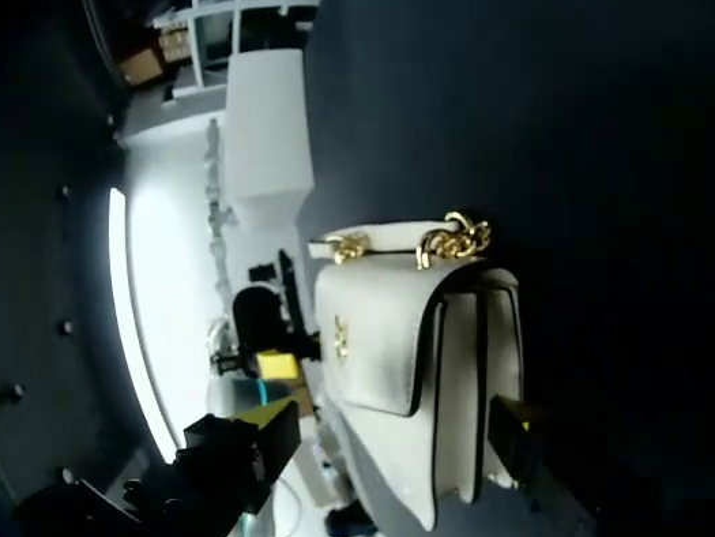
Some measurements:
Report the depth value at the bag @ <392, 349>.
Answer: 11.3cm
If I drew a straight line from the bag @ <392, 349> to the spot at pixel <153, 217>, how long would it be?
Answer: 333.8cm
Is the spot at pixel <153, 217> further away from the camera than the spot at pixel <304, 150>? Return a boolean.
Answer: True
what depth is the spot at pixel <466, 393> at
Answer: 10.0cm
The spot at pixel <455, 361> or the spot at pixel <462, 184>: which one is nearer the camera?
Answer: The spot at pixel <455, 361>
The spot at pixel <462, 184> to the spot at pixel <538, 123>, how far?
Answer: 5.5cm
Is the camera more than 6.9cm away from the spot at pixel <504, 150>? Return a boolean.
Answer: True
